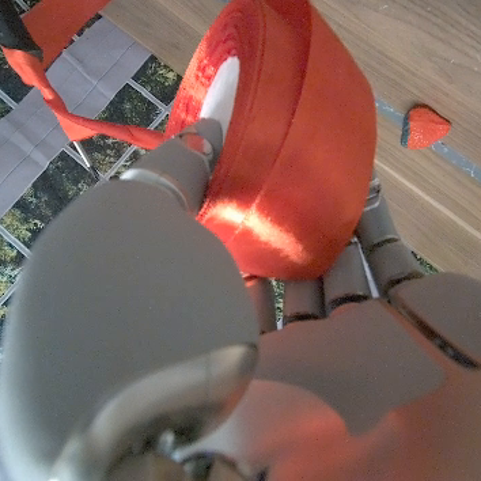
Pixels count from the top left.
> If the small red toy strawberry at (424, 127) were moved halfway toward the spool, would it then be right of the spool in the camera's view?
Yes.
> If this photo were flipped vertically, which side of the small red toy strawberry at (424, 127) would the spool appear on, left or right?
Left.
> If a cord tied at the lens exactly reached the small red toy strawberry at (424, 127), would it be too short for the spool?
No.
